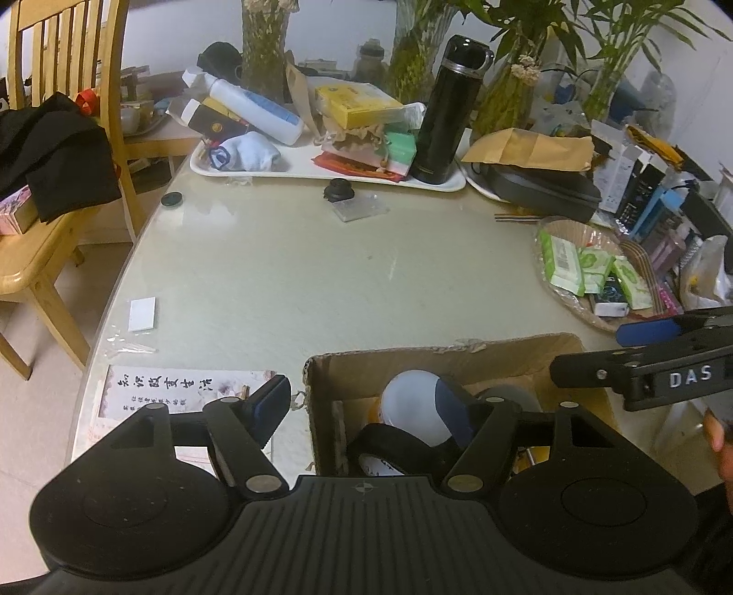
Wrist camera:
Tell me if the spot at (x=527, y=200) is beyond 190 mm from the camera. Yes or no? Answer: Yes
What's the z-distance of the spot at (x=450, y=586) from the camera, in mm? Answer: 36 mm
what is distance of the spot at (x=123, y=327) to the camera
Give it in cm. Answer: 26.9 cm
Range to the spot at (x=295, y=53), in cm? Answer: 81.3 cm
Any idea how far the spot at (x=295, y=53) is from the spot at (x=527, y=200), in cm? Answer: 83.6 cm
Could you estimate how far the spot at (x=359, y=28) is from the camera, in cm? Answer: 76.7 cm
